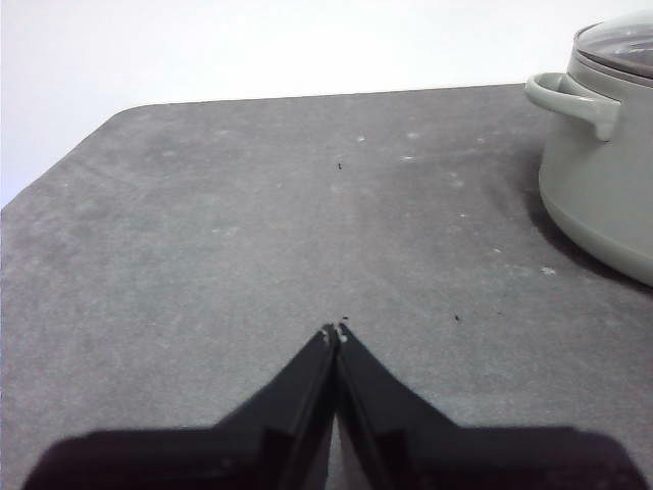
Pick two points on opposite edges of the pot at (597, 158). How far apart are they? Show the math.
Real size ≈ 17.8 cm
Edge pixels: (589, 27), (589, 251)
Size in the image = 251 − 27 = 224 px
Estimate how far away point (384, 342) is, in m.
0.295
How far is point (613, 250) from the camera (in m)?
0.321
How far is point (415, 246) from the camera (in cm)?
37.9
